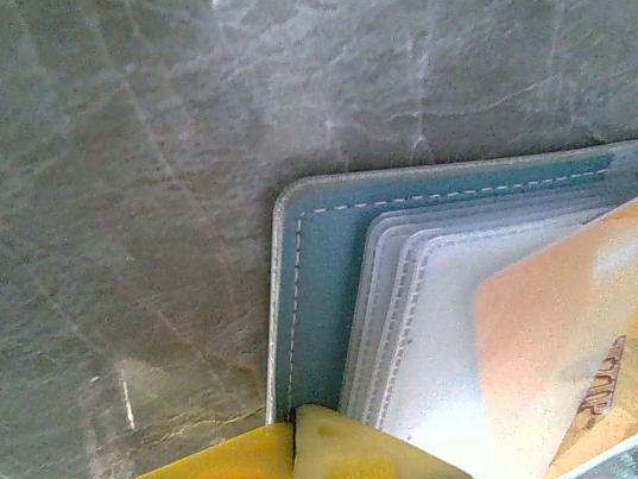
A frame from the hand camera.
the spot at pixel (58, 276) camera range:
0.06 meters
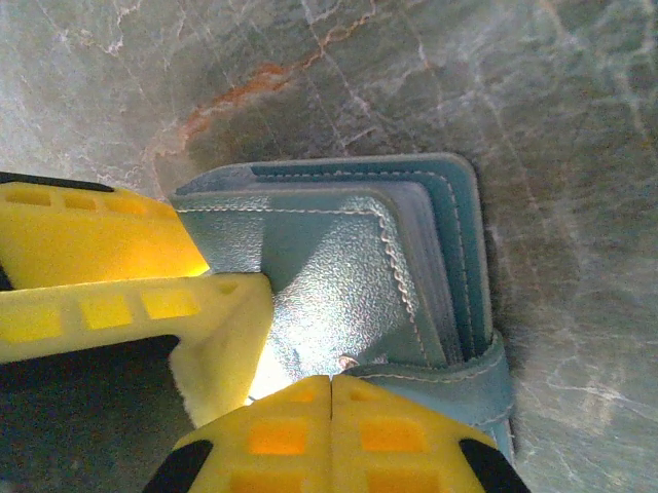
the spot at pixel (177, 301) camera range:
0.08 meters
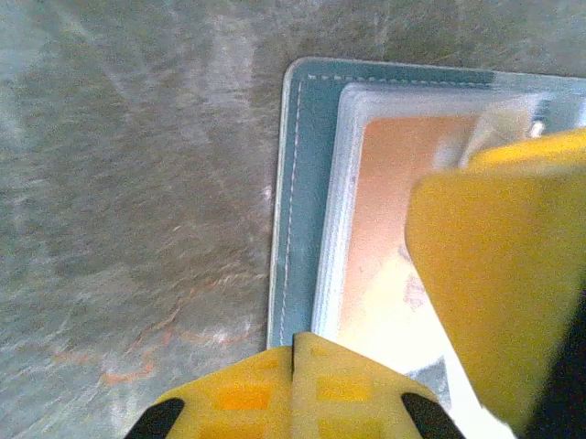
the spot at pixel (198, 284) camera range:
0.10 meters
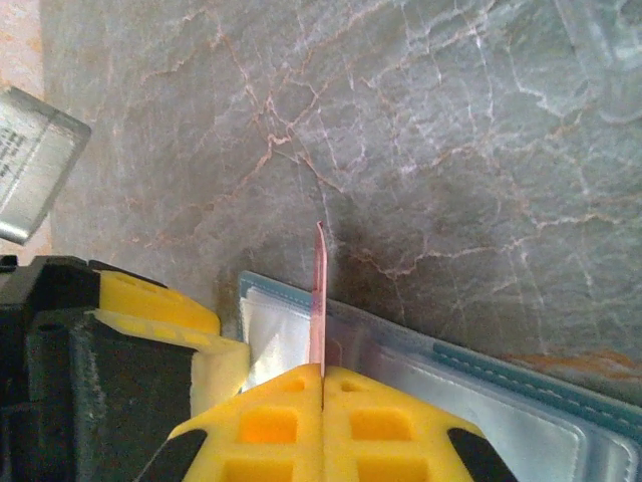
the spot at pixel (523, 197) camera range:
0.09 meters
